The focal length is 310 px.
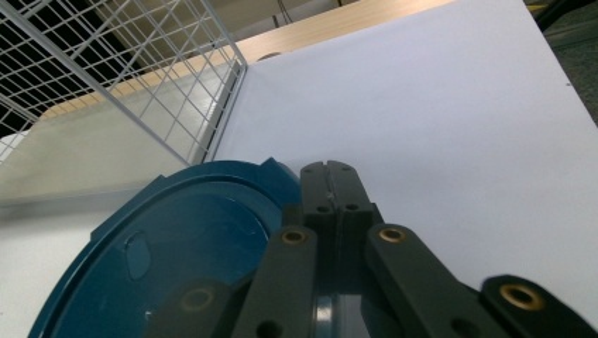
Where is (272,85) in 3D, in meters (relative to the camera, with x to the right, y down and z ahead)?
(-0.025, -0.081, 0.299)

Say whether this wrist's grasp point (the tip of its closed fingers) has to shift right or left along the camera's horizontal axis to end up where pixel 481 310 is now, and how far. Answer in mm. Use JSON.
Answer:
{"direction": "right", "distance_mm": 20}

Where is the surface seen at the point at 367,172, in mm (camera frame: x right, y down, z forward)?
(44, 3, 197)

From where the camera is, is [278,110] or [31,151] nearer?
[278,110]

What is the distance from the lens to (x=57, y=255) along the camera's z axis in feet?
0.921

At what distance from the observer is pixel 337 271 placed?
82 millimetres

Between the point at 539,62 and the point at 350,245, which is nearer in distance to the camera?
the point at 350,245

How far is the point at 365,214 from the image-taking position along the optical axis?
0.265 ft

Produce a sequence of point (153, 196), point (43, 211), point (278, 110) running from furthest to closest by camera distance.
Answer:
point (43, 211)
point (278, 110)
point (153, 196)

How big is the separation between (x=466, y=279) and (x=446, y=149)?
7.6 centimetres

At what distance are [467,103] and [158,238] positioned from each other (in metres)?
0.196

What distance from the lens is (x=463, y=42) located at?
0.749 feet

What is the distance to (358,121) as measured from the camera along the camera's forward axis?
22.5 cm

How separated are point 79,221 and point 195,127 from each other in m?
0.150

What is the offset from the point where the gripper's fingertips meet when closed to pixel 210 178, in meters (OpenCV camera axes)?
(-0.050, -0.002, 0.032)

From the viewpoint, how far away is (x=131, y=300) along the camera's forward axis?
118 mm

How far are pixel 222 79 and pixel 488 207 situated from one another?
25.0 cm

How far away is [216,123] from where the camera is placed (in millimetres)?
289

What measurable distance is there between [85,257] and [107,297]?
0.096ft

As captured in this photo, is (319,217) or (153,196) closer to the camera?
(319,217)

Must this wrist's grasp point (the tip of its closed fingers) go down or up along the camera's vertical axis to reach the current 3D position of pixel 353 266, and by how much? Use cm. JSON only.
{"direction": "down", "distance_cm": 2.0}

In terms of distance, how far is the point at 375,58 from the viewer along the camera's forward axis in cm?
25.9

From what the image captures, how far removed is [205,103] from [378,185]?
0.646 ft

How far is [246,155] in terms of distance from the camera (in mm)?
255

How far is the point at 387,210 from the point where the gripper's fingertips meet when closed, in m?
0.079

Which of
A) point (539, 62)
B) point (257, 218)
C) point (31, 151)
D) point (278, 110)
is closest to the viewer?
point (257, 218)

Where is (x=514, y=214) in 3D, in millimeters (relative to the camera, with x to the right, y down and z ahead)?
(105, 23, 148)
